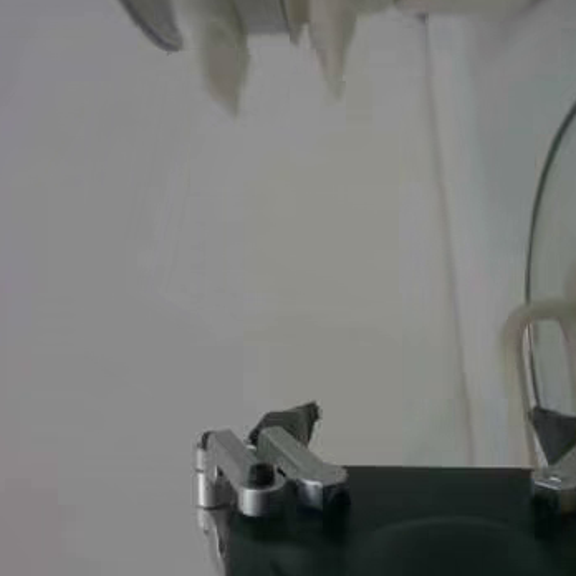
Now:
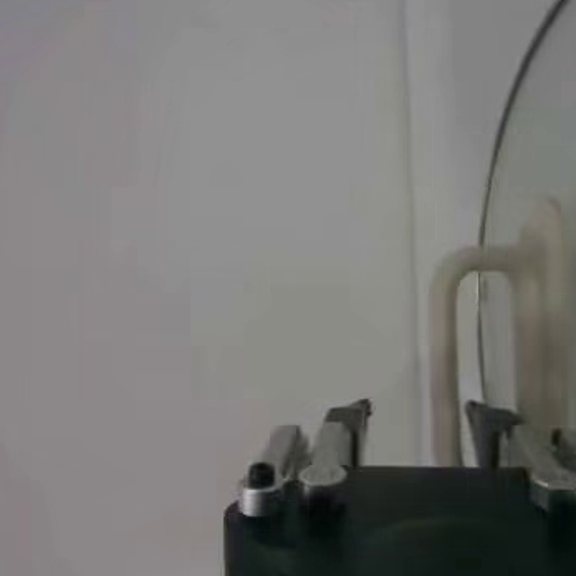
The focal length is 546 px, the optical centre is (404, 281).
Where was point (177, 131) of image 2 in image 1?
[245, 197]
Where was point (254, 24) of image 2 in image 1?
[303, 99]
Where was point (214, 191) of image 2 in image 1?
[279, 245]
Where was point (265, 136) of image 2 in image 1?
[319, 194]
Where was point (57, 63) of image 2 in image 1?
[142, 150]
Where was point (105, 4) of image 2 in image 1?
[178, 96]
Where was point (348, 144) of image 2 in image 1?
[391, 194]
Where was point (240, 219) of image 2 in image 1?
[303, 267]
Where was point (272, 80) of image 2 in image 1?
[322, 145]
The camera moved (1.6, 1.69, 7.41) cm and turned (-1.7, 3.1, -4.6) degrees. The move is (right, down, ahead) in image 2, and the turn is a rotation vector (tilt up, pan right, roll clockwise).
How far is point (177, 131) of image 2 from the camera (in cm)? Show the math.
Same point in image 1: (245, 197)
Lens distortion: small
Without the rotation = (245, 197) rotated by (1.7, -3.1, 4.6) degrees = (220, 165)
Disparity in x = 220 − 177 = 43 px
Pixels from centre = 220 − 404 = -184 px
Depth = (focal length × move right − pixels from centre × move ahead) ÷ disparity = (546 × 1.6 − (-184) × 7.41) ÷ 43 = (873.6 − (-1363.44)) ÷ 43 = 2237.04 ÷ 43 = 52.0 cm
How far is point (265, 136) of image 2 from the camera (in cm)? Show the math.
Same point in image 1: (319, 194)
Lens distortion: small
Without the rotation = (319, 194) rotated by (1.7, -3.1, 4.6) degrees = (296, 169)
Disparity in y = 169 − 136 = 33 px
Pixels from centre = 169 − 281 = -112 px
Depth = (focal length × move down − pixels from centre × move ahead) ÷ disparity = (546 × 1.69 − (-112) × 7.41) ÷ 33 = (922.74 − (-829.92)) ÷ 33 = 1752.66 ÷ 33 = 53.1 cm
